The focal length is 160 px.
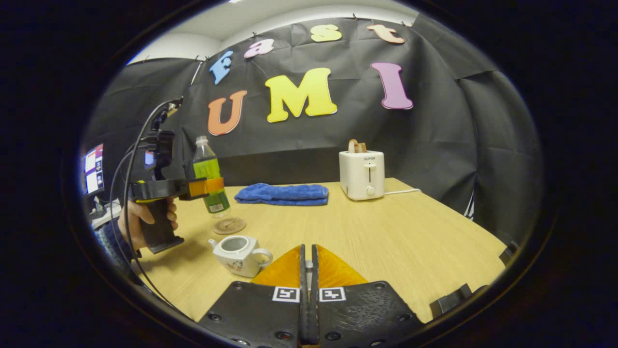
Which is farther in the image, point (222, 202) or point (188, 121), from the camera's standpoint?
point (188, 121)

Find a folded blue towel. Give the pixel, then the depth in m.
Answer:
(282, 193), 0.510 m

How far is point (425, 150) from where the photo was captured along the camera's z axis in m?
0.553

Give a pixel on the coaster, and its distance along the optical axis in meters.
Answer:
(230,225), 0.346 meters

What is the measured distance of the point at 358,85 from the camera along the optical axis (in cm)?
59.3

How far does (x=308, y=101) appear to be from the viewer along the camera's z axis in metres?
0.679

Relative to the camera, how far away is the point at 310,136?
0.704 m

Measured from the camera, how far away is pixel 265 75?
703 millimetres

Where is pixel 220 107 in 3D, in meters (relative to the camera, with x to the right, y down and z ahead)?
(-0.604, -0.534, 0.796)

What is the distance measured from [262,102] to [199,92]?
2.292ft

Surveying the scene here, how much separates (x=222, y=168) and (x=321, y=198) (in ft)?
2.269

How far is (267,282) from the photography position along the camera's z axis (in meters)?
0.078

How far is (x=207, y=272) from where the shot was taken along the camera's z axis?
162 millimetres

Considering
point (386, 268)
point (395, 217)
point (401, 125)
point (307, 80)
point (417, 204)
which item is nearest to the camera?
point (386, 268)

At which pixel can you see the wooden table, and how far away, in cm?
(386, 232), 26.5 cm

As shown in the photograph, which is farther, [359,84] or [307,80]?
[307,80]

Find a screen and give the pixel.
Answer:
[92, 166]

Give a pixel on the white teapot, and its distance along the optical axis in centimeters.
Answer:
[239, 251], 15.8 centimeters

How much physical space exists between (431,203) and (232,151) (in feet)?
3.181

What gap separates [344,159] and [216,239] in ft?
1.577

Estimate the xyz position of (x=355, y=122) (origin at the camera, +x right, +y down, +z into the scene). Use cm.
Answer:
(20.2, -28.5, 63.7)

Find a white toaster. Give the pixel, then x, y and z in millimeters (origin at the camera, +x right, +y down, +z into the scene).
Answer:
(362,174), at (154, -12, 446)

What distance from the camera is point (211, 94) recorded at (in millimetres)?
801
